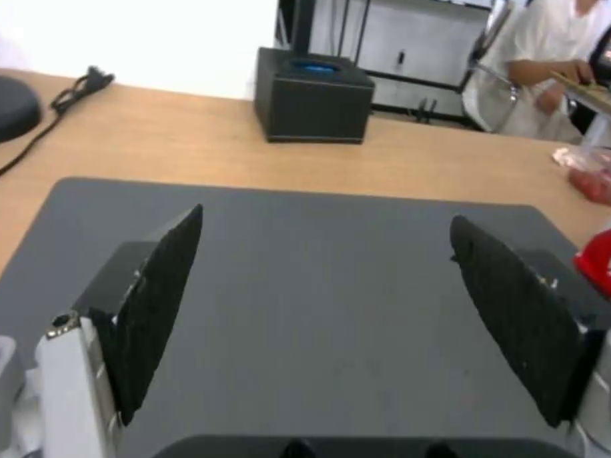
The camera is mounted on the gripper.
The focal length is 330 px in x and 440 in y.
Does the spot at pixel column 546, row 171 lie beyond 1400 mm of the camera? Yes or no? No.
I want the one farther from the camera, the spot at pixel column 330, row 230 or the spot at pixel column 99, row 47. The spot at pixel column 99, row 47.
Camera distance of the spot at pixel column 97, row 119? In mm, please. 548 mm.
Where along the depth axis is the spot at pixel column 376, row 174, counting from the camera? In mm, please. 598 mm.
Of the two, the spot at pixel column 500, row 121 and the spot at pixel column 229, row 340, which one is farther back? The spot at pixel column 500, row 121.
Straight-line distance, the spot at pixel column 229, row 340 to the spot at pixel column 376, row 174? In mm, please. 380 mm.
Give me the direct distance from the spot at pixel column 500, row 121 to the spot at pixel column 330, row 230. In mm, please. 1937 mm.
